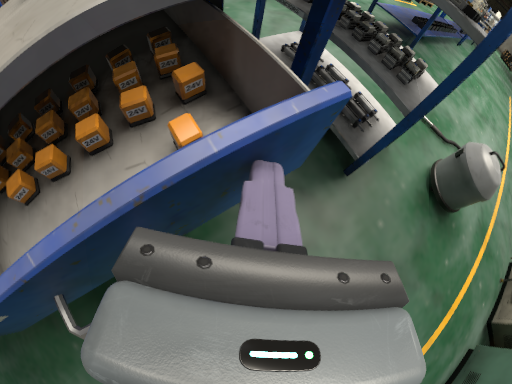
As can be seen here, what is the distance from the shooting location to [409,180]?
1062mm

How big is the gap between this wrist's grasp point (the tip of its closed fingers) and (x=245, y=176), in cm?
1.9

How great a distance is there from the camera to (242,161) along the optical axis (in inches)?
5.29

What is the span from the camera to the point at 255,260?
64 millimetres

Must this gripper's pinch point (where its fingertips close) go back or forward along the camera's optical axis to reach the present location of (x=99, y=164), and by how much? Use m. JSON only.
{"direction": "forward", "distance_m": 0.069}

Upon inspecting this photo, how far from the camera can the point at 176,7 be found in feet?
0.891

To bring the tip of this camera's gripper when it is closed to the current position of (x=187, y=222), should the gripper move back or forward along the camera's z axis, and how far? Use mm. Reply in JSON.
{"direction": "forward", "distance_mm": 31}

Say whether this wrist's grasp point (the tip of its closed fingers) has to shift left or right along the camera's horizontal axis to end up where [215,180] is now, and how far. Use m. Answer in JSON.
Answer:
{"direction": "left", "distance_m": 0.031}

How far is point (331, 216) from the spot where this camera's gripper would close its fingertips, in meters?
0.858

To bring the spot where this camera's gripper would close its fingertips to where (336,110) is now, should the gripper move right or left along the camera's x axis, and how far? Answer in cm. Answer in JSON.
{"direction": "right", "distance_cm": 5.4}

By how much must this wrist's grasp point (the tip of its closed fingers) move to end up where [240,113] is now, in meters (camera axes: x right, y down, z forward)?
(-0.025, -0.089, 0.111)

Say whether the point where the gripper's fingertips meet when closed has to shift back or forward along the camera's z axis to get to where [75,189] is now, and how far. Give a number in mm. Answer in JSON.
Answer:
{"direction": "forward", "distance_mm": 55}

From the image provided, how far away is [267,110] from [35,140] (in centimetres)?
36.9

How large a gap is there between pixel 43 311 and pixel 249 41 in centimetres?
36.3

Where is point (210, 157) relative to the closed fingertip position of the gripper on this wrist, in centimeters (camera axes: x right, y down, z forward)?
(-2.9, -0.8, -4.5)

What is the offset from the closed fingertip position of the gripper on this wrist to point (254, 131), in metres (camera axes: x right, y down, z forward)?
(-0.007, -0.023, -0.038)

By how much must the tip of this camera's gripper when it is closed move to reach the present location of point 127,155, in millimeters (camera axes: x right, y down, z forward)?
(-159, -35, 77)

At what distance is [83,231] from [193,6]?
1.024 feet

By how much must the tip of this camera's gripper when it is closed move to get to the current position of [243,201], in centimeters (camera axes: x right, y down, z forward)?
(-1.2, 1.3, -4.9)

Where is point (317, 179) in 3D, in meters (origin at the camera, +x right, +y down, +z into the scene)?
(0.281, -0.057, 0.982)
